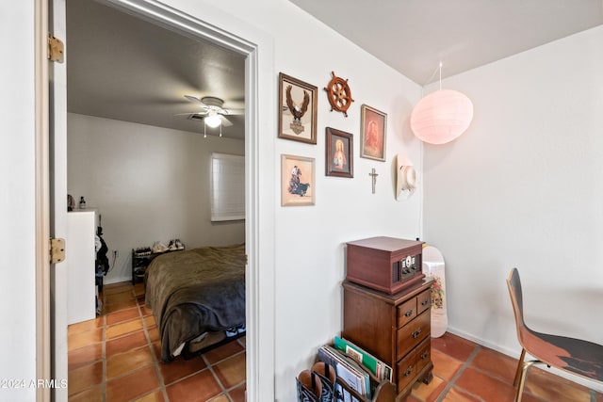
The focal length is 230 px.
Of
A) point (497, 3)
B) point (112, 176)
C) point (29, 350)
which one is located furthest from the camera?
point (112, 176)

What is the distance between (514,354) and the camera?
1.87 metres

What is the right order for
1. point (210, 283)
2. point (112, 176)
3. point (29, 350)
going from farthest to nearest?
1. point (112, 176)
2. point (210, 283)
3. point (29, 350)

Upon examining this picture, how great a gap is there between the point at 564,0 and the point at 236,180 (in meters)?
4.46

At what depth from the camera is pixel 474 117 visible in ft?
6.79

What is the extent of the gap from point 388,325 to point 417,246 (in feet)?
1.82

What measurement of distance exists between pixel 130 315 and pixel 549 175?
4.11m

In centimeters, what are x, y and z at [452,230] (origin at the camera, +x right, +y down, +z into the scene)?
(145, 28, 222)

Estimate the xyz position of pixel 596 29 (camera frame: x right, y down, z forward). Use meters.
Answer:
(1.96, -1.14, 1.54)

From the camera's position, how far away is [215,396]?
5.08 ft

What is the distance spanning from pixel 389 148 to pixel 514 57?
1.17 meters

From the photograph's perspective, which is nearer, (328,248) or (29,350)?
(29,350)

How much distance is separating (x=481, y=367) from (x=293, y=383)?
1.49 meters

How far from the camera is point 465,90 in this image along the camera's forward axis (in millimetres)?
2113

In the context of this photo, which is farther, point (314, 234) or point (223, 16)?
point (314, 234)

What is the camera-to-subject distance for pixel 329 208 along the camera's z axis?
1.56 m

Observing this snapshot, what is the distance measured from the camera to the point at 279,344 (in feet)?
4.32

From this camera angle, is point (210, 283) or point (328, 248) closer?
point (328, 248)

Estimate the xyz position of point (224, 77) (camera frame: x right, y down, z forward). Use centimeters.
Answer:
(-74, -119, 223)

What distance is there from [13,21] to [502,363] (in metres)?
3.25

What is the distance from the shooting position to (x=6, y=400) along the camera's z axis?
2.26ft

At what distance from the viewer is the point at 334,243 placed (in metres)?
1.59

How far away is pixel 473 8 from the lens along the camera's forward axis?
1.38 m
